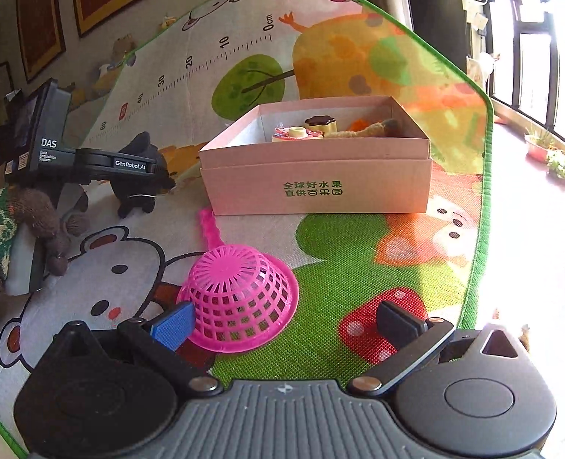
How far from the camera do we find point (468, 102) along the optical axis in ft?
1.099

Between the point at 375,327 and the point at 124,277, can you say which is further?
the point at 124,277

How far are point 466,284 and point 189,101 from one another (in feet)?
1.938

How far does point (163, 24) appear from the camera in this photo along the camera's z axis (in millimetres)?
1043

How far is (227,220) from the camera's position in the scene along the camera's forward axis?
0.258 meters

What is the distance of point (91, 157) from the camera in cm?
20.4

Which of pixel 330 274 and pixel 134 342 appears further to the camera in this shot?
pixel 330 274

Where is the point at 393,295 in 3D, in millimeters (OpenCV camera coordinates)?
(69, 41, 159)

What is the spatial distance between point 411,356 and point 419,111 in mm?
417

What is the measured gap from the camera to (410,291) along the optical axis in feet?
0.522

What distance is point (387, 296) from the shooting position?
0.160 m

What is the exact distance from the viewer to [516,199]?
220 mm

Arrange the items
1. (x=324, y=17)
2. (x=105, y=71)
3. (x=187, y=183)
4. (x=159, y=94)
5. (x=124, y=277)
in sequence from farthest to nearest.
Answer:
(x=105, y=71) → (x=159, y=94) → (x=324, y=17) → (x=187, y=183) → (x=124, y=277)

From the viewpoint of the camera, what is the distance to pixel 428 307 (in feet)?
0.479

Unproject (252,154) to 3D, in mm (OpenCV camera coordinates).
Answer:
(-25, -61, 219)

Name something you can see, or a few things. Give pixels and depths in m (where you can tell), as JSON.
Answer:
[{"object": "plush", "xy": [140, 195], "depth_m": 0.292}, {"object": "brown knitted glove", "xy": [36, 217]}, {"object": "box", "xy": [318, 187], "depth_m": 0.224}, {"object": "upside-down pink basket", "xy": [240, 299], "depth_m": 0.128}]

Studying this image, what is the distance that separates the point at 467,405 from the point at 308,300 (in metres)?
0.131

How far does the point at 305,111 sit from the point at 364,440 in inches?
15.19
